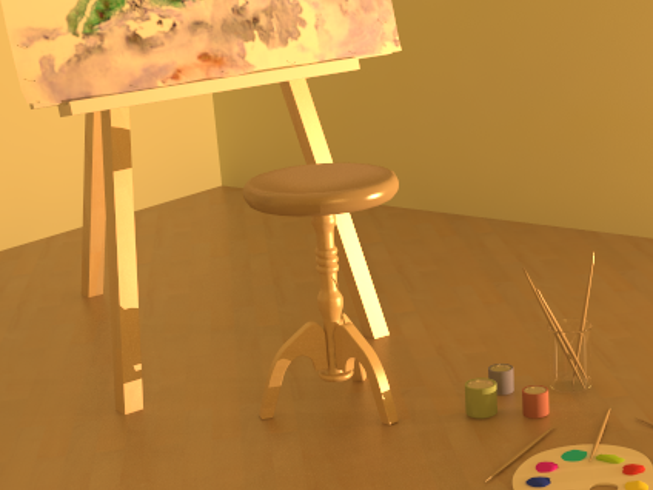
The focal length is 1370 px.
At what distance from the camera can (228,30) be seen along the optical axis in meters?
3.39

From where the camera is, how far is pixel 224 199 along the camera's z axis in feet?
18.0

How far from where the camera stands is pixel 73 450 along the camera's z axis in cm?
310

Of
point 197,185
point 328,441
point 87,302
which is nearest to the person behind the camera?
point 328,441

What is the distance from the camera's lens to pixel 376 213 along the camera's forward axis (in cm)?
507

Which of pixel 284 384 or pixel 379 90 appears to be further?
pixel 379 90

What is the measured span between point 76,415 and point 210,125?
8.21ft

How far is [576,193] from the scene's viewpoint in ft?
15.1

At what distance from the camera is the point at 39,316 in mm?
4119

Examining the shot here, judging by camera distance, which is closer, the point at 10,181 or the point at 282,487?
the point at 282,487

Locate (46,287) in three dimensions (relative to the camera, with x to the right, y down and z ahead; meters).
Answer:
(-0.89, 0.14, 4.43)

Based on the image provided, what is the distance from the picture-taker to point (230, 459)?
9.76 feet

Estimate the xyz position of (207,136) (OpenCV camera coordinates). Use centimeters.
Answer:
(-48, -44, 564)

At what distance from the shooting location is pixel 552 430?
2.99 meters

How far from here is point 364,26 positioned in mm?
3607

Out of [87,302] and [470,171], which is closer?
[87,302]

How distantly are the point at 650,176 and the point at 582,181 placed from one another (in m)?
0.26

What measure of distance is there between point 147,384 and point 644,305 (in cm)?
139

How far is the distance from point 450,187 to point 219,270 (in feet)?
3.21

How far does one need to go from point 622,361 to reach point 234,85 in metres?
1.17

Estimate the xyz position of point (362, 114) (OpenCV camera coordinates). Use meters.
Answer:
(0.14, -0.48, 5.15)

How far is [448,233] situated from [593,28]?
2.76 feet

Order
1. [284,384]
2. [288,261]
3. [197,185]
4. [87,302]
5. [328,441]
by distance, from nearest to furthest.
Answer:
[328,441], [284,384], [87,302], [288,261], [197,185]
